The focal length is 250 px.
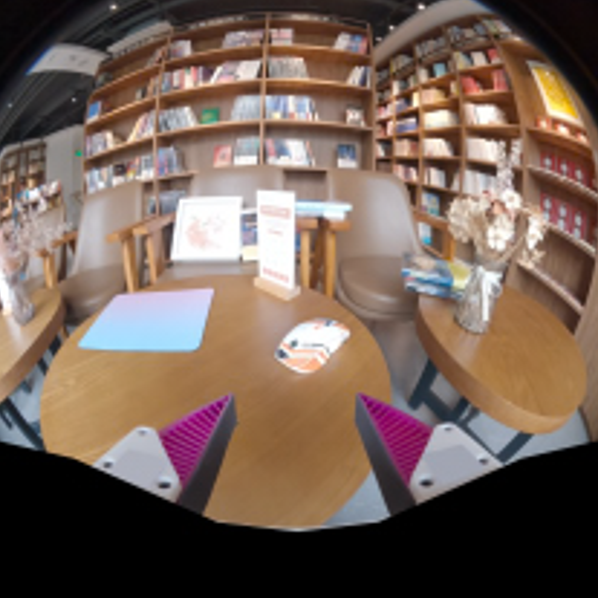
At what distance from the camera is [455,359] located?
1.164ft

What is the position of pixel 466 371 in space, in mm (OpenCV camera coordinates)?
(270, 115, 329)

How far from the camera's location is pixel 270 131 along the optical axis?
5.709ft

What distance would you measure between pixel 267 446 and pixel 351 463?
0.296 feet

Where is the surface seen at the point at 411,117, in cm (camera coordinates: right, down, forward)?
(153.5, -248.5, 249.1)

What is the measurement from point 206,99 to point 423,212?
258.4 cm

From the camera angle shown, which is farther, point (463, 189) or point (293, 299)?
point (463, 189)

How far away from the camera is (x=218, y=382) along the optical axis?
12.22 inches

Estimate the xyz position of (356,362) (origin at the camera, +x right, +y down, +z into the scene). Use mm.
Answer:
(85, 93, 357)

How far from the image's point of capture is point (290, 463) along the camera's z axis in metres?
0.217

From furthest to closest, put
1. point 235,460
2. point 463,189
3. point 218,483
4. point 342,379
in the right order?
point 463,189, point 342,379, point 235,460, point 218,483

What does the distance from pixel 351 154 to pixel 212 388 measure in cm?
205.0

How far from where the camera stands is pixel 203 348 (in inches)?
14.52

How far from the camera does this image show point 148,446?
0.257ft

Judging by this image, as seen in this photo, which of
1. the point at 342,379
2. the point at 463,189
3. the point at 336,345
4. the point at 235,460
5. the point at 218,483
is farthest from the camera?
the point at 463,189

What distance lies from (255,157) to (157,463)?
6.426 ft

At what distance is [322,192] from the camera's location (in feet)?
6.771

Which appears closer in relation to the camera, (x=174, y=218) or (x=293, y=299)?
(x=293, y=299)

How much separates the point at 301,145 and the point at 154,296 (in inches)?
65.09

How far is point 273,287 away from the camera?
53.3 centimetres

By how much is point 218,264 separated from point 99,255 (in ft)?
2.268

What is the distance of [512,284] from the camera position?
4.420 feet
